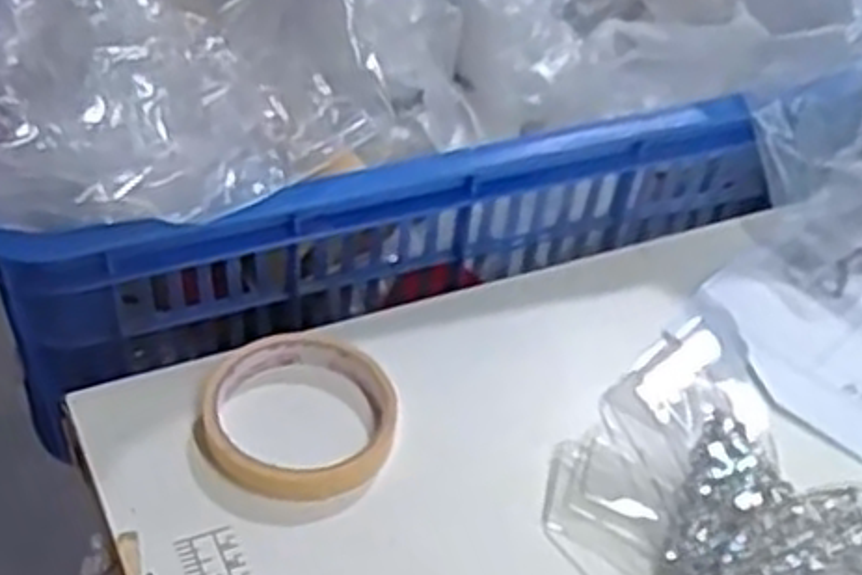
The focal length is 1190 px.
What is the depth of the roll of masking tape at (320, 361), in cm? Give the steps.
Opposite edges: (194, 422), (398, 422)
Actual size ≈ 9.6 cm
Apparent size = 398 − 194 = 204 px
Distance from the camera = focal length × actual size ÷ apparent size = 1190 × 9.6 ÷ 204 = 56.0 cm
